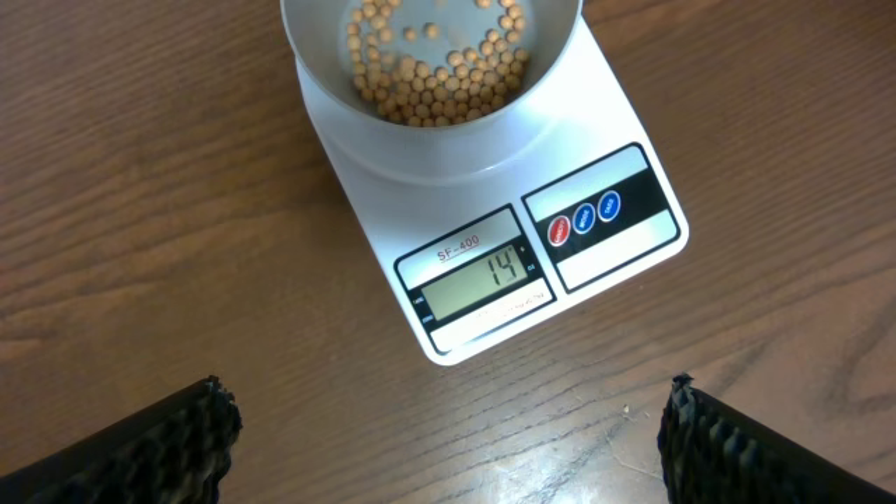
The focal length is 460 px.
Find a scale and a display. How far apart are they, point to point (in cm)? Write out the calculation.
Scale: at (378, 210), depth ≈ 23.3 cm
Display: at (476, 273), depth ≈ 23.2 cm
Difference in the image plane ≈ 5.9 cm
Depth difference = 23.3 - 23.2 = 0.1 cm
Straight-line distance = sqrt(difference in the image plane^2 + depth difference^2) = sqrt(5.9^2 + 0.1^2) = 5.9 cm
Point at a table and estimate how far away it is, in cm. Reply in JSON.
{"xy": [140, 210], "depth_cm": 25.9}
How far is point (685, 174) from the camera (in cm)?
25.1
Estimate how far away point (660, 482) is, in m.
0.238
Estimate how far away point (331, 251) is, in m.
0.253
